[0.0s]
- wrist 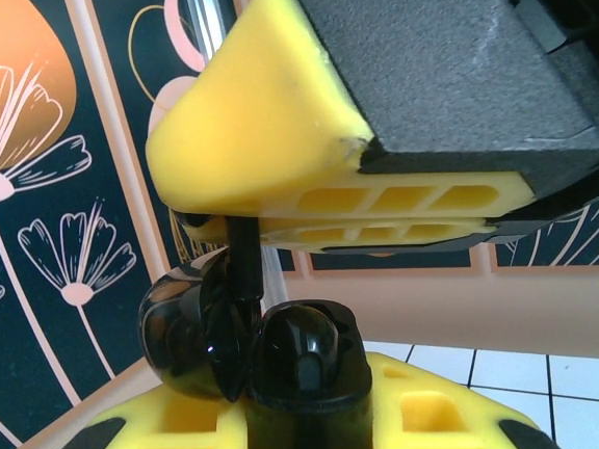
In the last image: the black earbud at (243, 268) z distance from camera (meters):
0.080
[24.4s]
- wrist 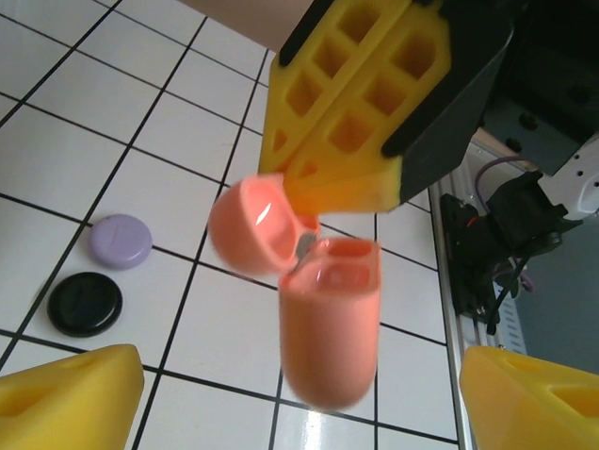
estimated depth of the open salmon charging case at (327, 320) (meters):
0.070
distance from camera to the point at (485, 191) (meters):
0.675
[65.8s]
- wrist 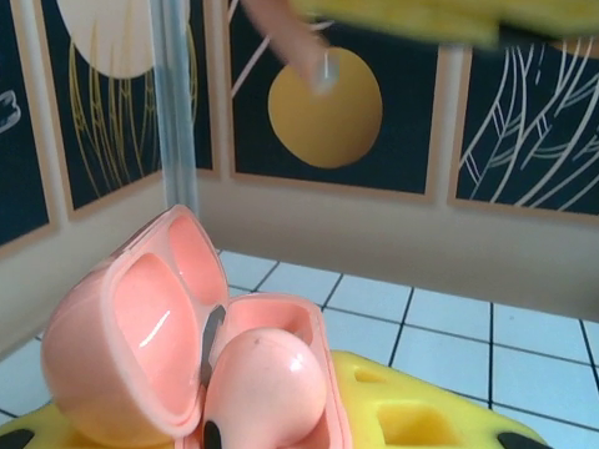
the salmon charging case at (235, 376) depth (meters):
0.062
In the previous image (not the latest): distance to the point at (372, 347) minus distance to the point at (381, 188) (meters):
-0.028
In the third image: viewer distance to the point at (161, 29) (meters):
0.743
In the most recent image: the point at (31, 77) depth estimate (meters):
0.548
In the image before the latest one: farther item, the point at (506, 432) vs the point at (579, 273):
point at (579, 273)
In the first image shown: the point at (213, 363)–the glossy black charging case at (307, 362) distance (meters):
0.016
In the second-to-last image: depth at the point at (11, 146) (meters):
0.321
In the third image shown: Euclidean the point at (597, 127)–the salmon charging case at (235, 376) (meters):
0.689
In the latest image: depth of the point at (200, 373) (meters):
0.070
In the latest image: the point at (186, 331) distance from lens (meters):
0.074
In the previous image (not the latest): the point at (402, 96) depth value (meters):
0.094
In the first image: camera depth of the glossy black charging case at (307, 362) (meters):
0.071
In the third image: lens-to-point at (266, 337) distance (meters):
0.063
